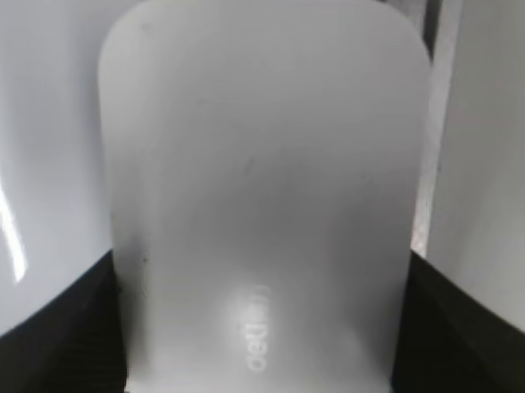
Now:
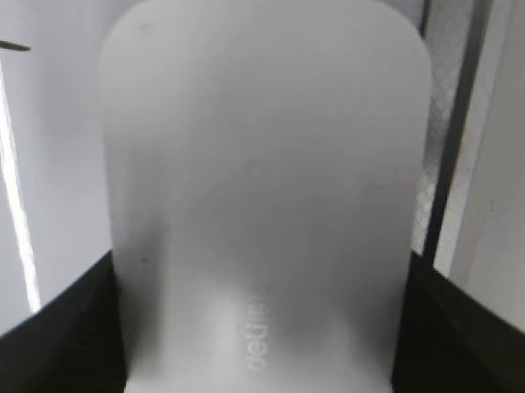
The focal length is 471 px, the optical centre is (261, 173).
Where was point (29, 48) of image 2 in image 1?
out of view
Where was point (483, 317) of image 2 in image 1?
on the gripper
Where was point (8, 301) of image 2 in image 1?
out of view
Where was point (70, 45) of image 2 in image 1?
out of view
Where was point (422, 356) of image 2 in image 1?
on the gripper
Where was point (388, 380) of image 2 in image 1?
on the gripper
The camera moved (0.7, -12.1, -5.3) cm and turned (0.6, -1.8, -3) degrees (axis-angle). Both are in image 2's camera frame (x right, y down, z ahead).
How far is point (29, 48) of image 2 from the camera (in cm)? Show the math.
In image 1: out of view, so can't triangulate
Depth: about 12.3 cm
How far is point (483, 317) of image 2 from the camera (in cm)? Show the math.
In image 1: it moves with the camera, so can't triangulate
Depth: about 8.2 cm
